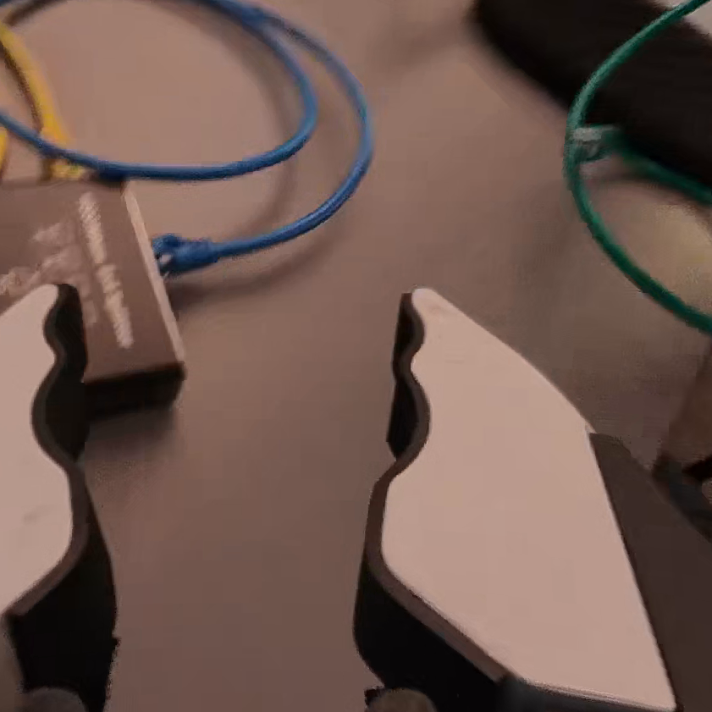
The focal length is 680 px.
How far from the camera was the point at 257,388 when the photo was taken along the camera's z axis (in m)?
0.25

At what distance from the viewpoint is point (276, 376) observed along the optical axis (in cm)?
25.4

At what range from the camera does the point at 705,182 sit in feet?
1.32

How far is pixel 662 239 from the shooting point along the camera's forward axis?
1.236ft

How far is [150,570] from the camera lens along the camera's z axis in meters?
0.20

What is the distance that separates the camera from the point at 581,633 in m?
0.07

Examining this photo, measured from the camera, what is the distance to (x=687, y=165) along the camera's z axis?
39.7 centimetres
